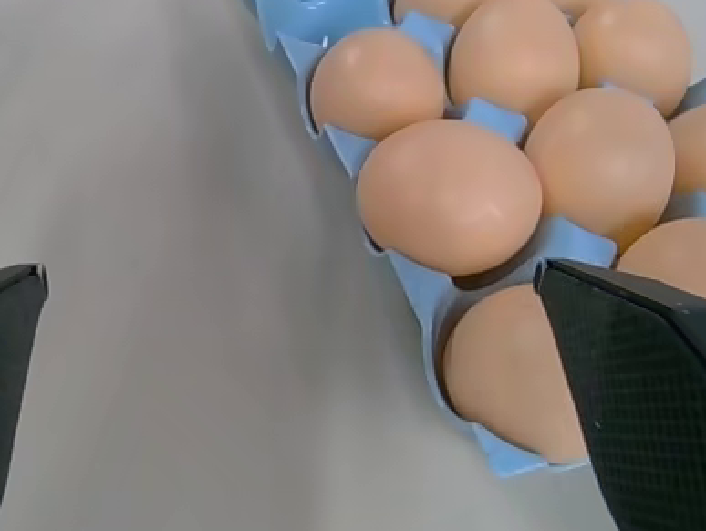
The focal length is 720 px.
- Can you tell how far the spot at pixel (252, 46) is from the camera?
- Around 11.0 in
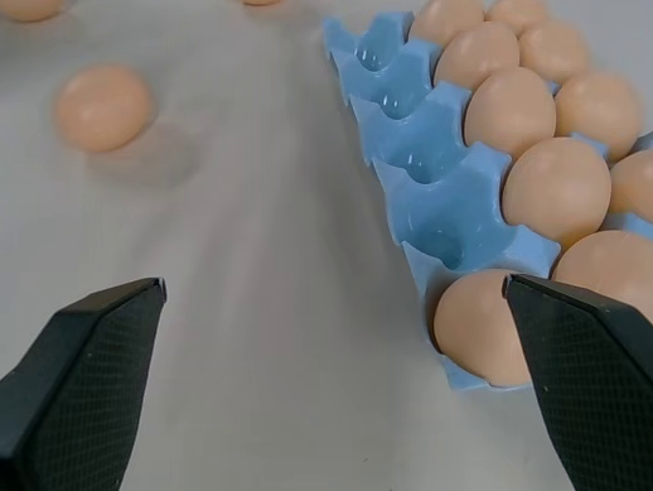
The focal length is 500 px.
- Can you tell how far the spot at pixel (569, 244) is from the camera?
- Around 7.5 in
